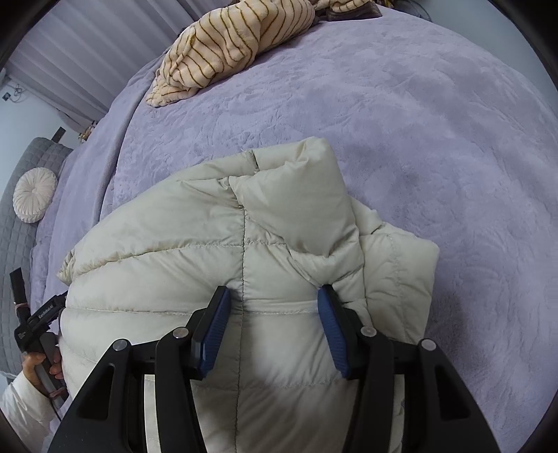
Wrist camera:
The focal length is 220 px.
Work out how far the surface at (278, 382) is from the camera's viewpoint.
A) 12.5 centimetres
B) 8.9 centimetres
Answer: B
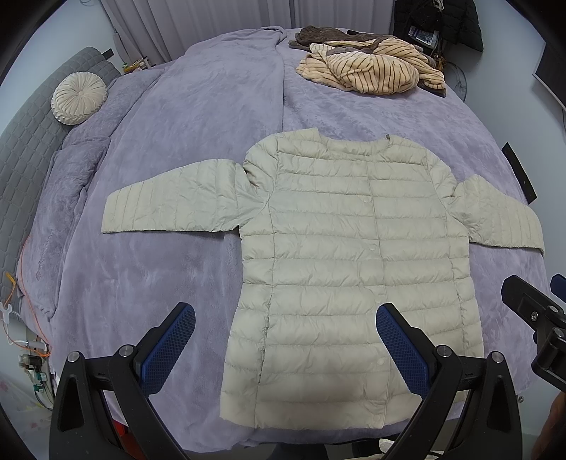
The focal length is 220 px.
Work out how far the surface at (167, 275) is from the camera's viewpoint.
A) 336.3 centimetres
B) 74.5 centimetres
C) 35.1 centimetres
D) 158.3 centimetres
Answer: C
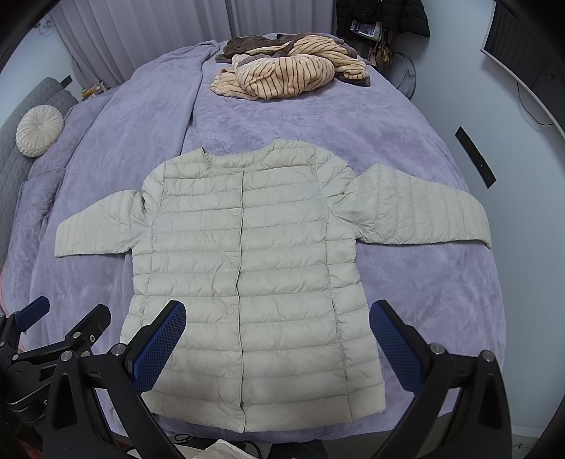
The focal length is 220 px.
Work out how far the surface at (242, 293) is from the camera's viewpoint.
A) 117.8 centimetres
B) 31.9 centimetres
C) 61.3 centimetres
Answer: B
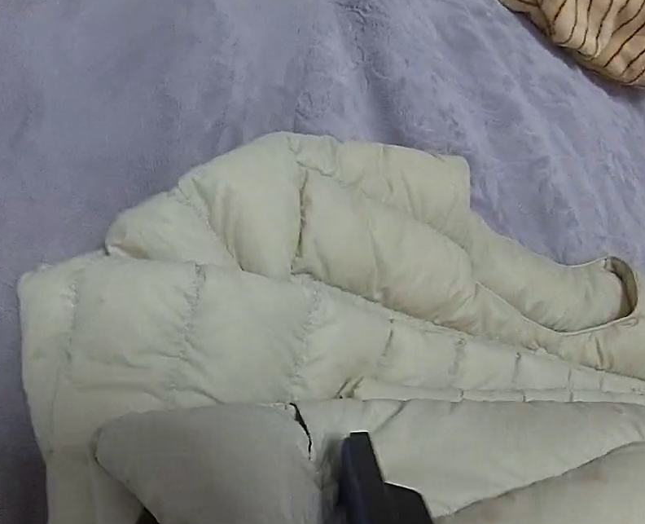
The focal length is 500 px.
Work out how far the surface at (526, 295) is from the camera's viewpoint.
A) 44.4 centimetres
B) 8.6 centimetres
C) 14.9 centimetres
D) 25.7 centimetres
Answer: D
